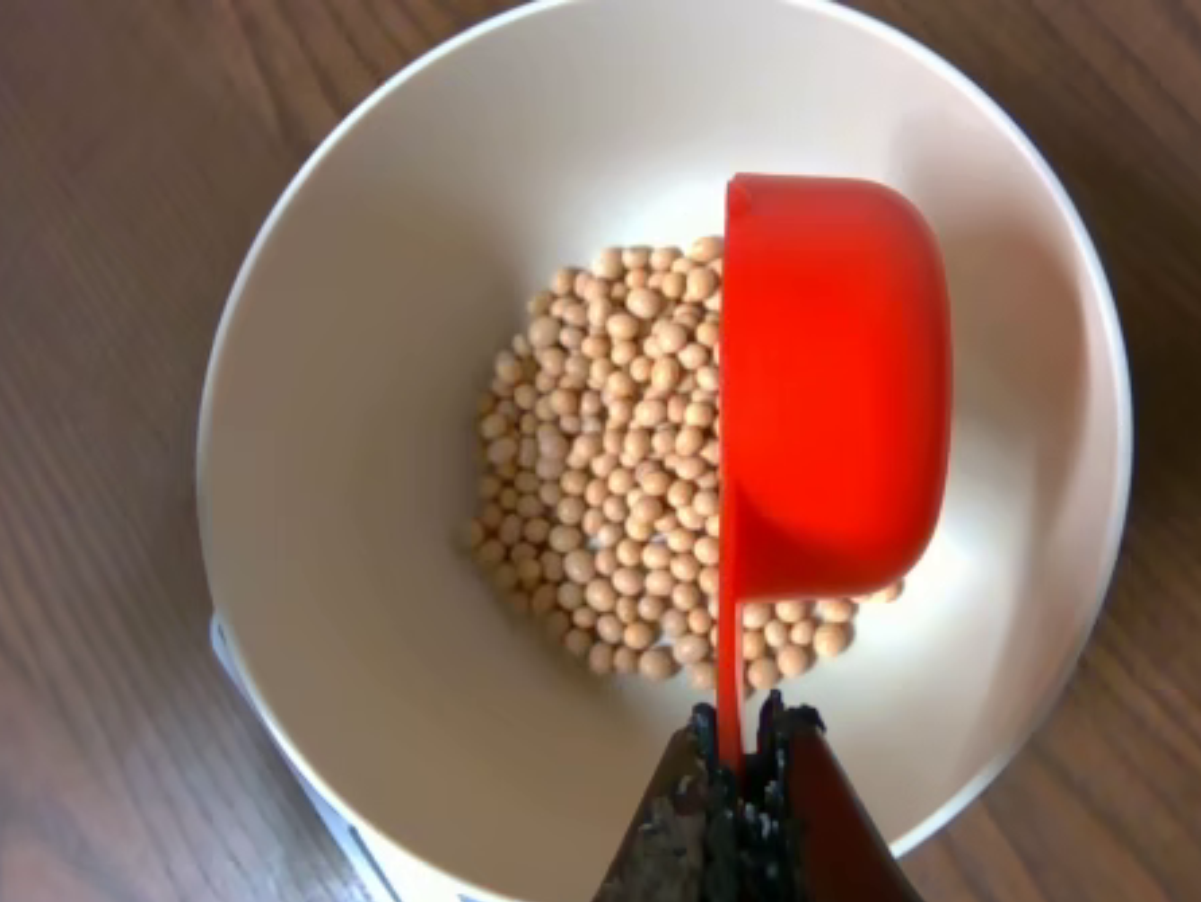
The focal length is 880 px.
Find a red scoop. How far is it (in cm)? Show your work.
Location: (833, 345)
Endpoints: (722, 472), (942, 473)
Size in the image = √((942 − 722)² + (473 − 472)²) = 220 px
Physical size ≈ 2.8 cm
Distance = focal length × physical size ÷ size in the image = 880 × 2.8 ÷ 220 = 11.2 cm
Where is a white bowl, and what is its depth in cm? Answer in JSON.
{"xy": [553, 144], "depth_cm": 19.2}
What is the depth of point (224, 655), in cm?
26.6
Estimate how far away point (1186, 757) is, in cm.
22.1
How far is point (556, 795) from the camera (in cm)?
17.3
